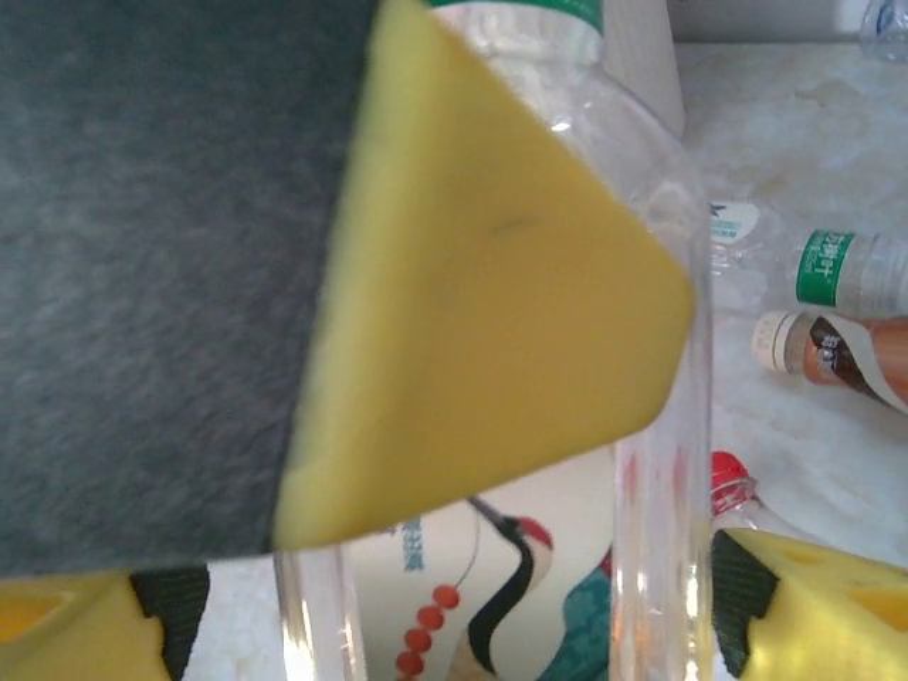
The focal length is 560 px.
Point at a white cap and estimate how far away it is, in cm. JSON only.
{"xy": [771, 332], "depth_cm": 29.1}
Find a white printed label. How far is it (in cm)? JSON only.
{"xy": [732, 219], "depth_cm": 31.1}
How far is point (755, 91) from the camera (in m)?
0.453
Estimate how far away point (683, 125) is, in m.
0.459
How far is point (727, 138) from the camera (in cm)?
43.8
